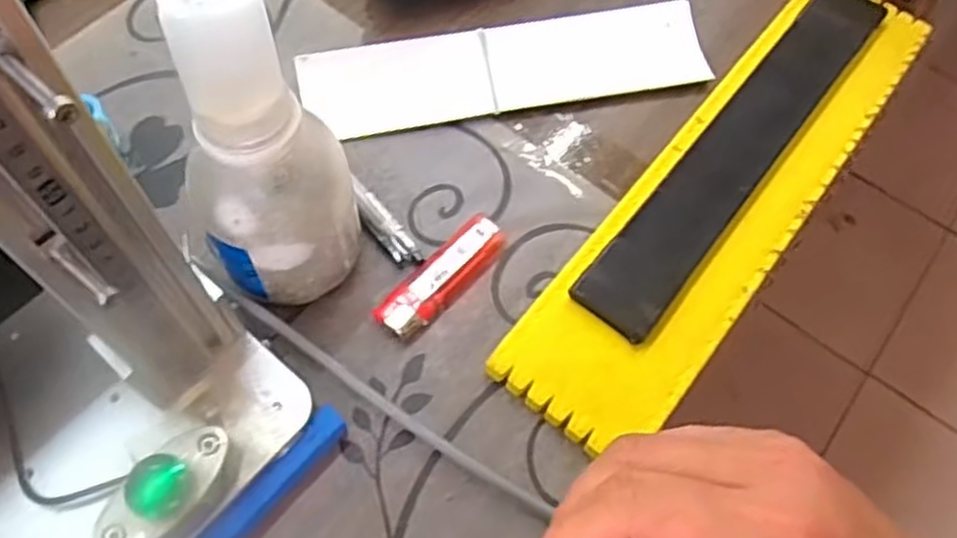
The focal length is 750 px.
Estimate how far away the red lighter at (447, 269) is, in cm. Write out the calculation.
Opposite edges: (386, 328), (497, 224)
Actual size ≈ 7.8 cm
Size in pixels = √((497 - 386)² + (328 - 224)²) = 152 px
Distance = focal length × actual size / size in pixels = 750 × 7.8 / 152 = 38.5 cm
